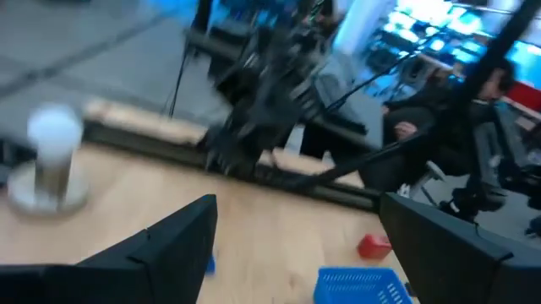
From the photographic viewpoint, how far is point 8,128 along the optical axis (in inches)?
64.68

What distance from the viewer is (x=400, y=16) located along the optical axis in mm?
3992

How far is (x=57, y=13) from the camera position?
11.259 feet

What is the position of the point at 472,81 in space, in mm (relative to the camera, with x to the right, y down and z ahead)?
(375, -138, 509)

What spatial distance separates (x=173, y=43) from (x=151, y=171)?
3.943 metres

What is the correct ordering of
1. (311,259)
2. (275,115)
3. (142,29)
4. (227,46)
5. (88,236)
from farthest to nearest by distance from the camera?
(142,29) → (227,46) → (311,259) → (88,236) → (275,115)

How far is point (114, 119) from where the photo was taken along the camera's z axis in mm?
642

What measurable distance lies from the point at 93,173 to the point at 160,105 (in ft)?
7.009

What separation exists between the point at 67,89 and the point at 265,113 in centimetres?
253.5

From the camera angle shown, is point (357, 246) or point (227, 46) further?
point (227, 46)

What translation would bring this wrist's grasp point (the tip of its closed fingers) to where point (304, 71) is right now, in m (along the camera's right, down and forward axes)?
(0.029, -0.120, 0.222)

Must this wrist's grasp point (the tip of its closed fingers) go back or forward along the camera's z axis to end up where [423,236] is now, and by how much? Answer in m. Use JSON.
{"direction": "back", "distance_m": 0.029}

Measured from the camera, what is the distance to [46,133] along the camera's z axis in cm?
34.9

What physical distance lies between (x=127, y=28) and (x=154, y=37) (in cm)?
38.1

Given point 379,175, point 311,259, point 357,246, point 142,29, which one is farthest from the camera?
point 142,29

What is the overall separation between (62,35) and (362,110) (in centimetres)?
343.3

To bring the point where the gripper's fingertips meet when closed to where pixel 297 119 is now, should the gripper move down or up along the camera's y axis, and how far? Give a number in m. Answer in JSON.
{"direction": "up", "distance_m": 0.062}

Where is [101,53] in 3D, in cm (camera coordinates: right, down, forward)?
(-184.3, -109.5, 292.3)

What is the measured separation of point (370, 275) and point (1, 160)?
2.102 ft

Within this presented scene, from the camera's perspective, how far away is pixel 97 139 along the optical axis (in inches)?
21.64

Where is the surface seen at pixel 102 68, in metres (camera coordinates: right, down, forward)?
(-1.664, -0.844, 2.654)

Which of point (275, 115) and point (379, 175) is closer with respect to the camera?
point (275, 115)

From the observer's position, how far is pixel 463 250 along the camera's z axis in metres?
0.066

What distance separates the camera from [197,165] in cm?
59.5

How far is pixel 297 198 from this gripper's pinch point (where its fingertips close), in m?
0.535

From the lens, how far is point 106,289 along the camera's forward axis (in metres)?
0.047
